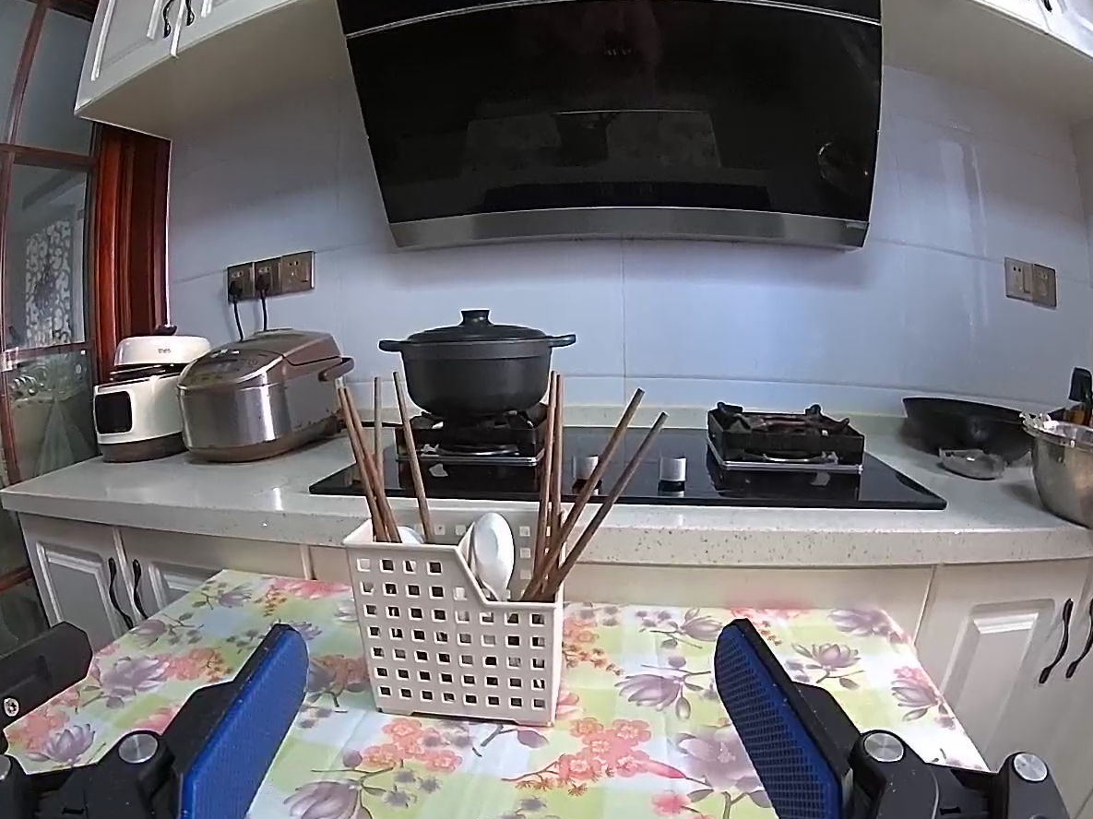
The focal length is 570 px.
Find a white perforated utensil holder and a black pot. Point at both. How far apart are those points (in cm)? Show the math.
White perforated utensil holder: at (445, 651), depth ≈ 38.8 cm
Black pot: at (470, 368), depth ≈ 76.8 cm
Offset across the image ≈ 27.4 cm
Depth offset = 76.8 - 38.8 = 38.0 cm
Straight-line distance = sqrt(offset across the image^2 + depth offset^2) = sqrt(27.4^2 + 38.0^2) = 46.8 cm
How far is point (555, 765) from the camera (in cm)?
35.6
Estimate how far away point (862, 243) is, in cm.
83.9
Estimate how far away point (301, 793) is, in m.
0.321
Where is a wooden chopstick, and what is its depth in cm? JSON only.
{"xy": [557, 572], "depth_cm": 38.5}
